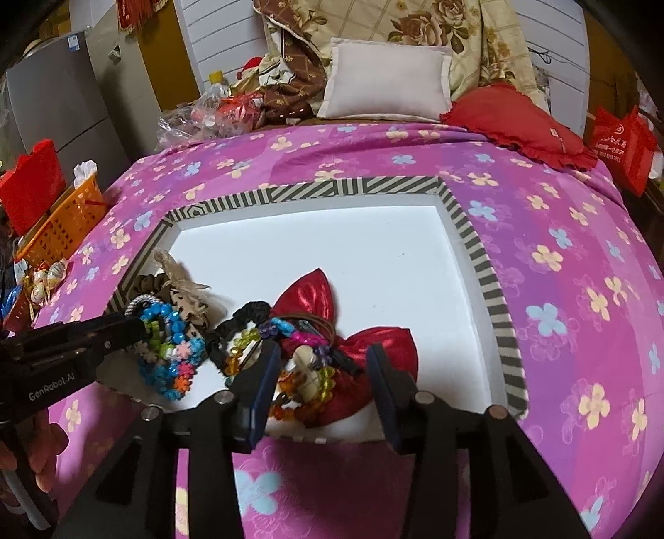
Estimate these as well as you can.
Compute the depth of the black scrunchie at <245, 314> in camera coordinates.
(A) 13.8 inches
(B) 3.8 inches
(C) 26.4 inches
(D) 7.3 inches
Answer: D
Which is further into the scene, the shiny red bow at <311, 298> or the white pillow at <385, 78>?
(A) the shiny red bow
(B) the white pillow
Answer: B
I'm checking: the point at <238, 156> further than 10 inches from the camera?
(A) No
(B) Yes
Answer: B
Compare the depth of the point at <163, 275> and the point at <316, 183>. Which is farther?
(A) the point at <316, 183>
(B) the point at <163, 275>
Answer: A
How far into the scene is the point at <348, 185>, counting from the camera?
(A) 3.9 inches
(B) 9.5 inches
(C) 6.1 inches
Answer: B
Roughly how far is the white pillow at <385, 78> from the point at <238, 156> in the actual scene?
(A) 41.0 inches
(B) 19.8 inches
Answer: B
